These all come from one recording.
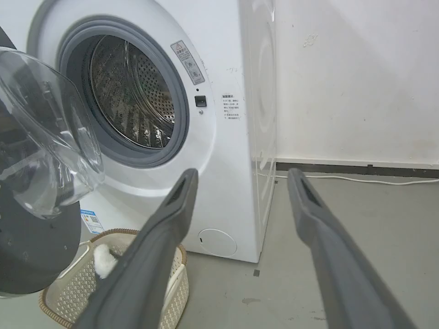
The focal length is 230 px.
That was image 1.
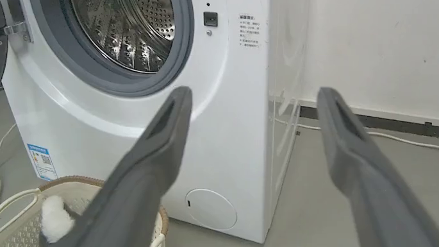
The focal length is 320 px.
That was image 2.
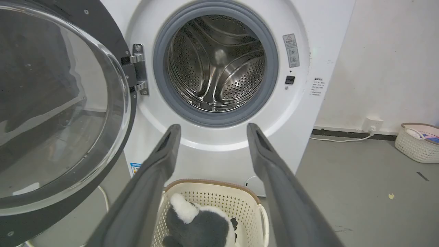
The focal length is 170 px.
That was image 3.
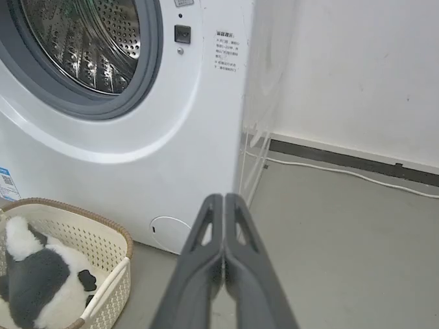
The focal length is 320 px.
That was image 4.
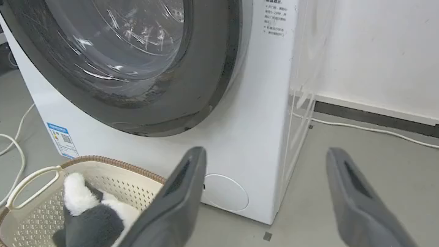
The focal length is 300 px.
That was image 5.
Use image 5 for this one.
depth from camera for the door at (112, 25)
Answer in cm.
60.0 centimetres
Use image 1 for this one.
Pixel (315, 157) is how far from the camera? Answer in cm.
97.2 centimetres
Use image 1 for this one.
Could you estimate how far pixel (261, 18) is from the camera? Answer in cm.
51.3 centimetres
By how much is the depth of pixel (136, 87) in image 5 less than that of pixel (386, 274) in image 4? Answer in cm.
15.8 centimetres
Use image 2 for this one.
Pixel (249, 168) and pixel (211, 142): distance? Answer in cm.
8.2 centimetres
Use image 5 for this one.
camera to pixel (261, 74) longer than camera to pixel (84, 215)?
Nope
